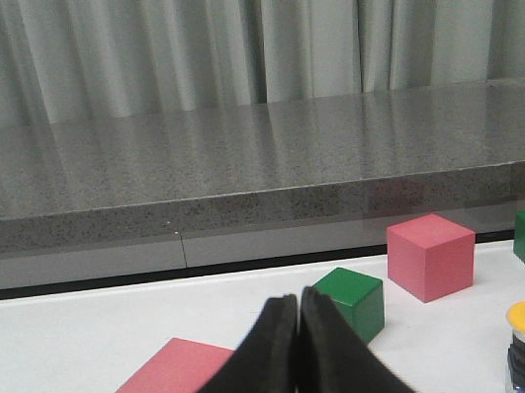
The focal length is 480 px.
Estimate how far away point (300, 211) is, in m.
0.538
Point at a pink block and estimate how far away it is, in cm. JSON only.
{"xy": [429, 247], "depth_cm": 44.9}
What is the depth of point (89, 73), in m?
1.076
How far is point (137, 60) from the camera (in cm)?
108.0
